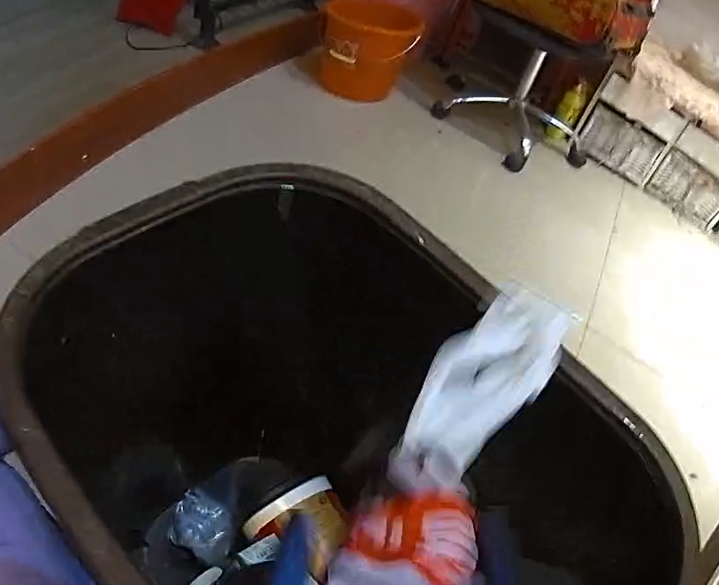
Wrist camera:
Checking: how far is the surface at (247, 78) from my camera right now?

154.0 centimeters

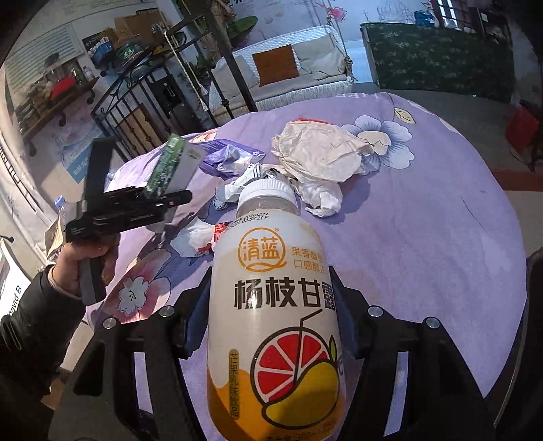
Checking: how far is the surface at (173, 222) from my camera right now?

32.6 centimeters

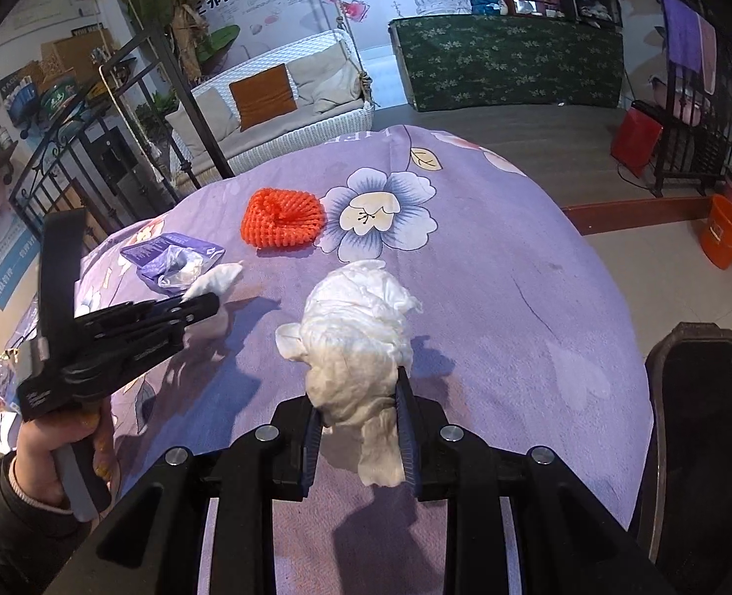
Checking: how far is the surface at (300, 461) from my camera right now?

6.9 centimeters

